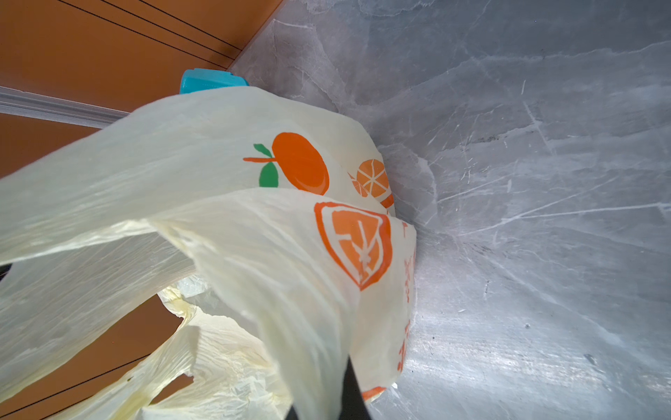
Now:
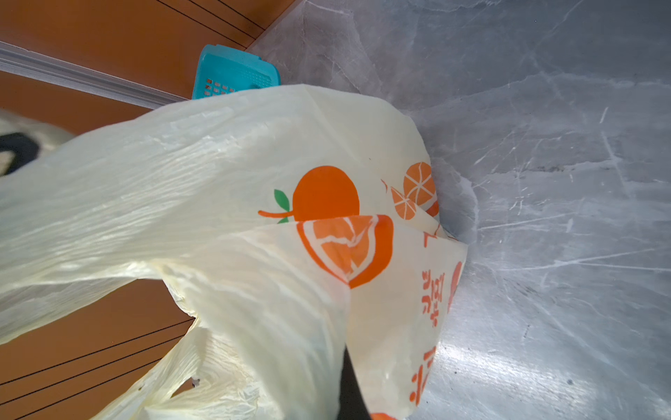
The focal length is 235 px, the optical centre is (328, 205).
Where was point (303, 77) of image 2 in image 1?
[278, 88]
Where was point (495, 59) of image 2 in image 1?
[434, 51]
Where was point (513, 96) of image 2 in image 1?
[452, 81]
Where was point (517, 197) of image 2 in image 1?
[465, 168]
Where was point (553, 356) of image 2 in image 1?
[510, 305]
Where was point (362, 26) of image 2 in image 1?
[324, 36]
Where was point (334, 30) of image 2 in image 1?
[300, 43]
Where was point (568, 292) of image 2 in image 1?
[516, 245]
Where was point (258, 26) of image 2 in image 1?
[236, 47]
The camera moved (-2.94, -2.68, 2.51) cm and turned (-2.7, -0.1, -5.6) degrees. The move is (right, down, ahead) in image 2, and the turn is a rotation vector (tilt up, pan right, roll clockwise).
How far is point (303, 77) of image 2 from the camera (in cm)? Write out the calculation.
Match in image 1: (278, 88)
Lens distortion: small, but non-square pixels can throw off triangulation
Depth: about 41.1 cm
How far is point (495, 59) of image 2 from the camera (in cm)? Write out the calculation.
Match in image 1: (434, 51)
Lens distortion: small, but non-square pixels can throw off triangulation
Depth: about 23.5 cm
